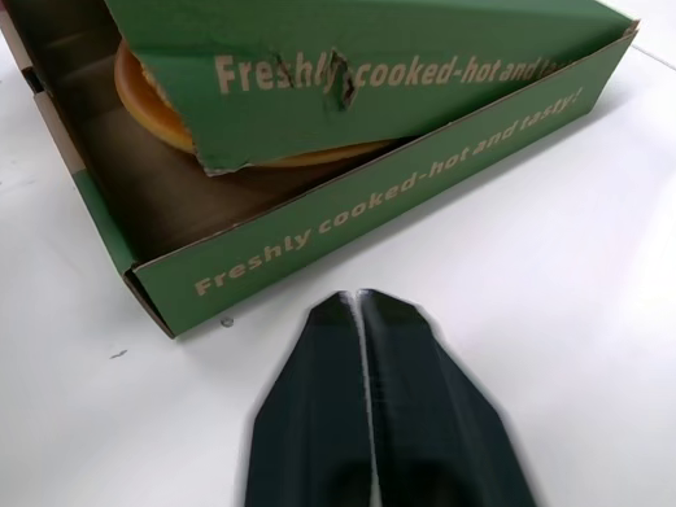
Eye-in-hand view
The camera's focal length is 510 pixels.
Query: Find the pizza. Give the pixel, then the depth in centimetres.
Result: x=149, y=106, 16 centimetres
